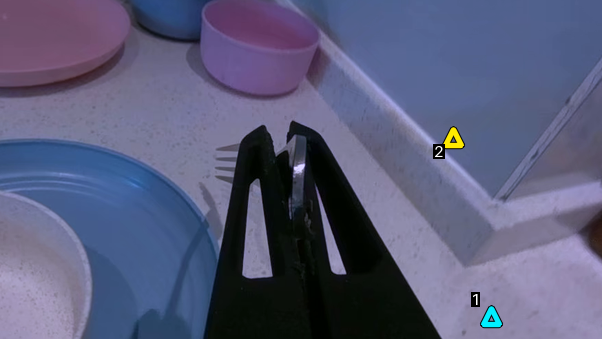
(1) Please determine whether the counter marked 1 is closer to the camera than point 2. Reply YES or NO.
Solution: YES.
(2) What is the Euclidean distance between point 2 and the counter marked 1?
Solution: 11.1 centimeters.
